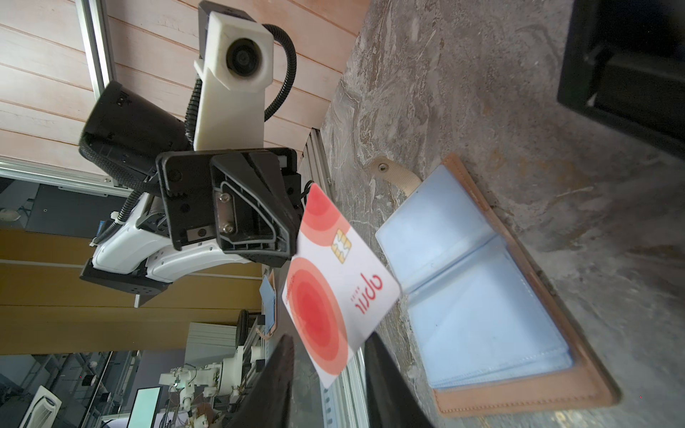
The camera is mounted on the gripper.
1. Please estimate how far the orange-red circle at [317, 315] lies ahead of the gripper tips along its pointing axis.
Close to 0.5 inches.
